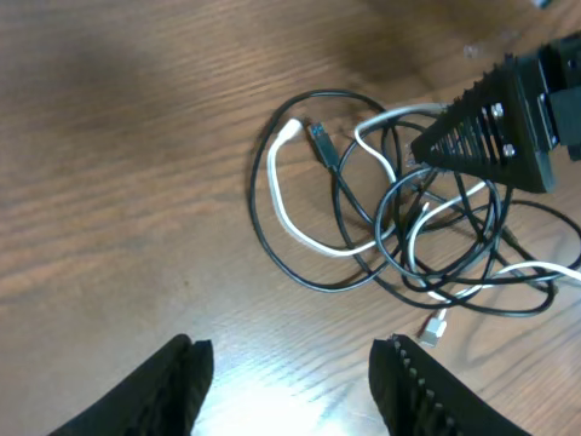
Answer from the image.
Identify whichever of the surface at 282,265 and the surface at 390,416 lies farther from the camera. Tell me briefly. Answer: It would be the surface at 282,265.
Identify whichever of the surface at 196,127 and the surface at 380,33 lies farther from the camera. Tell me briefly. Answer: It would be the surface at 380,33.
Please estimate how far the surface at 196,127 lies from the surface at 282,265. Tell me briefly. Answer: That's roughly 13.6cm.
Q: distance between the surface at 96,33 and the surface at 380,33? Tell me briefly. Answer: Around 26.3cm, point to point.
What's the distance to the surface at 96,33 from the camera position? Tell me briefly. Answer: Roughly 31.8cm.
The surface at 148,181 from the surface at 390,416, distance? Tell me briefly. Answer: Looks like 27.6cm.
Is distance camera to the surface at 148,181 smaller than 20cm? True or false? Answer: False
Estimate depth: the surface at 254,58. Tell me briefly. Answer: Depth: 35.3cm.
